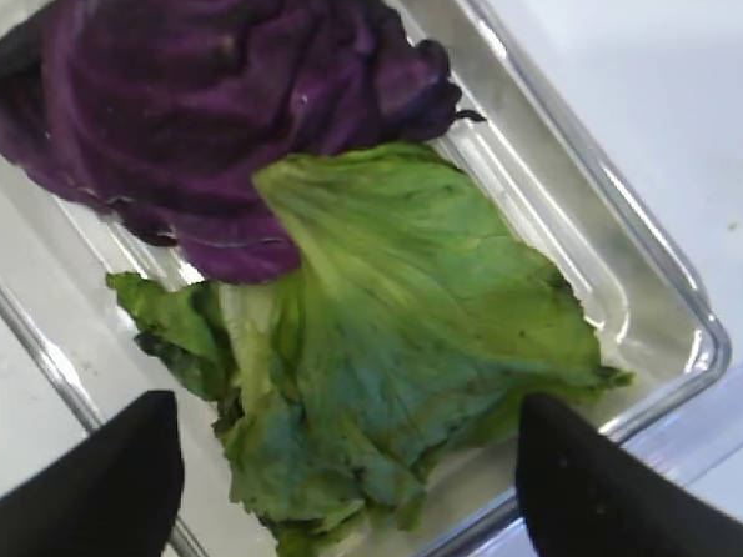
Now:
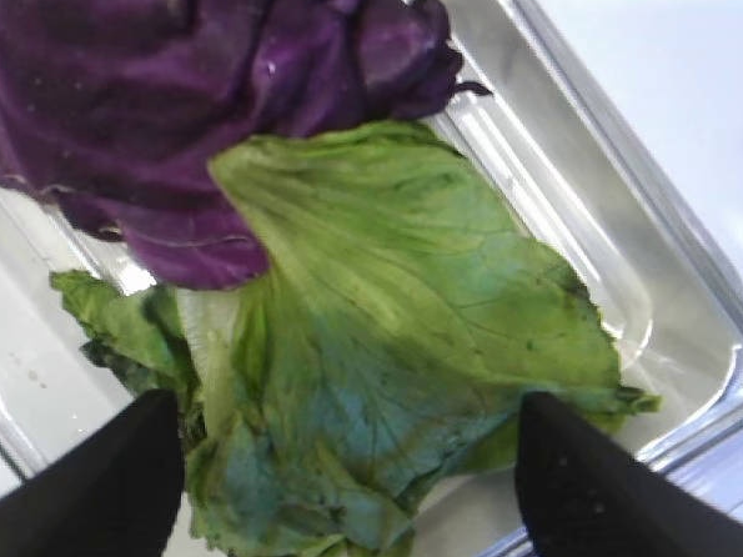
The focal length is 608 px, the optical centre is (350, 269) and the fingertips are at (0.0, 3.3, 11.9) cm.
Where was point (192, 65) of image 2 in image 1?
[241, 97]
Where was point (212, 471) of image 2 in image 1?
[251, 440]
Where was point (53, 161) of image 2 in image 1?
[119, 176]
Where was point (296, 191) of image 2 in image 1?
[324, 199]
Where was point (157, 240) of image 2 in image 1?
[206, 241]
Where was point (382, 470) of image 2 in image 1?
[397, 441]
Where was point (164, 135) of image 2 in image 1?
[215, 154]
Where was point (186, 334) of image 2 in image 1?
[227, 324]
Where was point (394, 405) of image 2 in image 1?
[406, 382]
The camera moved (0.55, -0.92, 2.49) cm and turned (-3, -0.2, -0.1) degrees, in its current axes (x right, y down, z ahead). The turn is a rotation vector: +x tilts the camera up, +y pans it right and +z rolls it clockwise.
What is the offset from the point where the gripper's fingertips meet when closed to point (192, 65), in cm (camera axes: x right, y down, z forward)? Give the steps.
In image 1: (241, 97)
Lens distortion: small
Without the rotation = (241, 97) rotated by (3, 0.2, 0.1) degrees = (242, 62)
Disparity in x = 242 − 192 = 50 px
Pixels from centre = 242 − 350 = -108 px
Depth = (focal length × move right − pixels from centre × move ahead) / disparity = (608 × 0.55 − (-108) × 2.49) / 50 = (334.4 − (-268.92)) / 50 = 603.32 / 50 = 12.1 cm
Right of the camera = (x − centre x) × depth / focal length = (192 − 350) × 12.1 / 608 = -3.1 cm
Down from the camera = (y − centre y) × depth / focal length = (65 − 269) × 12.1 / 608 = -4.1 cm
Offset = (right, down, depth) − fingertips = (-3.1, -4.1, 12.1) − (0.0, 3.3, 11.9) = (-3.1, -7.4, 0.2) cm
Between the fingers? no
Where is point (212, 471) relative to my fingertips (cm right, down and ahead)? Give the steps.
In image 1: (251, 440)
Lens distortion: small
Without the rotation = (251, 440) rotated by (3, 0.2, 0.1) degrees = (254, 406)
Disparity in y = 406 − 471 = -65 px
Pixels from centre = 406 − 269 = 137 px
Depth = (focal length × move down − pixels from centre × move ahead) / disparity = (608 × (-0.92) − 137 × 2.49) / (-65) = (-559.36 − 341.13) / (-65) = -900.49 / (-65) = 13.9 cm
Right of the camera = (x − centre x) × depth / focal length = (212 − 350) × 13.9 / 608 = -3.2 cm
Down from the camera = (y − centre y) × depth / focal length = (471 − 269) × 13.9 / 608 = 4.6 cm
Offset = (right, down, depth) − fingertips = (-3.2, 4.6, 13.9) − (0.0, 3.3, 11.9) = (-3.2, 1.3, 2.0) cm
Between the fingers? no
